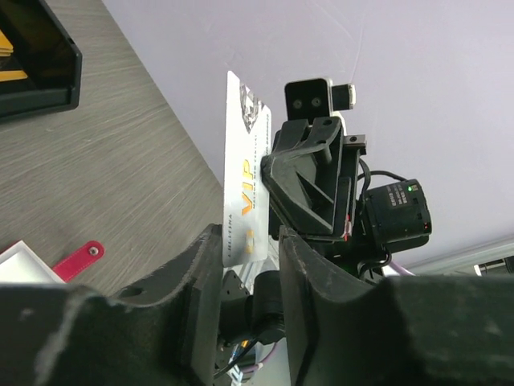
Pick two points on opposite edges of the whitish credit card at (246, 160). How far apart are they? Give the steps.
Physical size ≈ 8.4 cm
Endpoints: (244, 263), (249, 90)
Apparent size = √((249 - 244)² + (263 - 90)²) = 173 px
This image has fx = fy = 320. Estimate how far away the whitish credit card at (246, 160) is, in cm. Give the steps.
Distance from the camera = focal length × physical size / apparent size = 320 × 8.4 / 173 = 15.5 cm
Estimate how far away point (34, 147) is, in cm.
34.8
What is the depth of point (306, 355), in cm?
6.7
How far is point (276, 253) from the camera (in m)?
0.752
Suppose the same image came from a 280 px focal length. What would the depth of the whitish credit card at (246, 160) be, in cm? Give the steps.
Distance from the camera = focal length × physical size / apparent size = 280 × 8.4 / 173 = 13.6 cm
